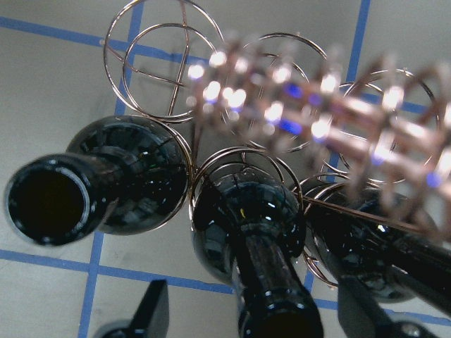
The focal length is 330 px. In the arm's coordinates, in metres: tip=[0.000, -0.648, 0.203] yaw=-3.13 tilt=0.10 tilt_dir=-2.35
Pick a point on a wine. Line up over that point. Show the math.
Wine: at (243, 225)
Spot straight below the gripper: (226, 218)
Gap right in the picture ≈ -0.002 m
Gap up in the picture ≈ 0.029 m (measured in the arm's xy plane; from this camera angle, the point appears below the landing spot)
Picture right, in the arm's axes = (cos(yaw), sin(yaw)) = (cos(-3.13), sin(-3.13)) = (-1.000, -0.012)
Picture up, in the arm's axes = (-sin(yaw), cos(yaw)) = (0.012, -1.000)
Move = gap right × picture right + gap up × picture up = -0.002 × (-1.000, -0.012) + 0.029 × (0.012, -1.000) = (0.002, -0.029) m
New position = tip + move = (0.000, -0.648) + (0.002, -0.029) = (0.002, -0.677) m
Length of the move = √(0.002² + (-0.029)²) = 0.029 m
Lined up already (within 0.02 m)? 0.029 ≥ 0.02, so no
